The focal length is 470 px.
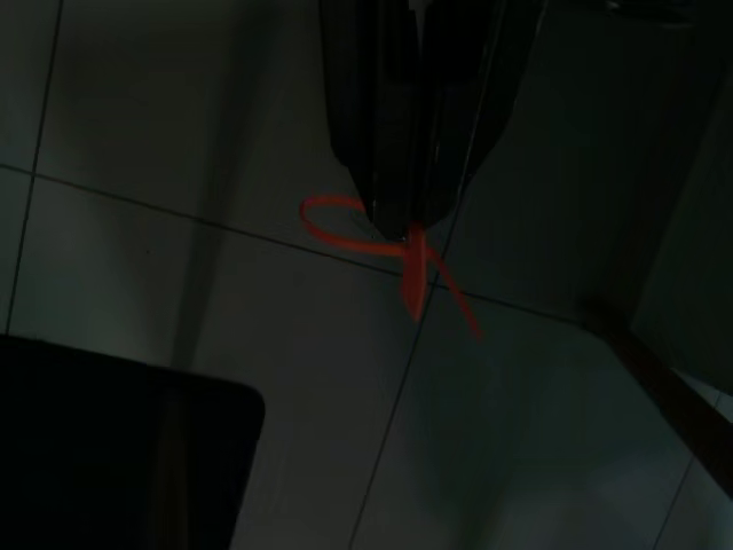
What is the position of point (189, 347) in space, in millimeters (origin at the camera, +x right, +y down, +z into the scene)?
(-267, 118, 697)

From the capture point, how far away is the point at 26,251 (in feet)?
2.185

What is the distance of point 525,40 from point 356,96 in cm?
2.6

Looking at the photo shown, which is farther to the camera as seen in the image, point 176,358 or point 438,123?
point 176,358

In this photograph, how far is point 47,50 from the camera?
632 mm

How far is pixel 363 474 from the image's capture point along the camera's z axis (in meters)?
0.739

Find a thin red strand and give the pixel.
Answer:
(357,246)

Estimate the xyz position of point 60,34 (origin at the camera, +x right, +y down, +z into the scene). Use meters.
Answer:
(-0.418, -0.320, 0.631)

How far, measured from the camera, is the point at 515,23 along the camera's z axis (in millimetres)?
65

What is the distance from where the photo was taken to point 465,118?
0.073 metres

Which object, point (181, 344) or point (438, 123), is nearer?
point (438, 123)

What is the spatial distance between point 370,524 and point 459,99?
2.691 feet

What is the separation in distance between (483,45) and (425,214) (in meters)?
0.035

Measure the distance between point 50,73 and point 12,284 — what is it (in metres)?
0.305

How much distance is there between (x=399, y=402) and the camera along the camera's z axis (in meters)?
0.743

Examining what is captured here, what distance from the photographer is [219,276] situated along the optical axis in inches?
27.15

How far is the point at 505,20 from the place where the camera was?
65mm
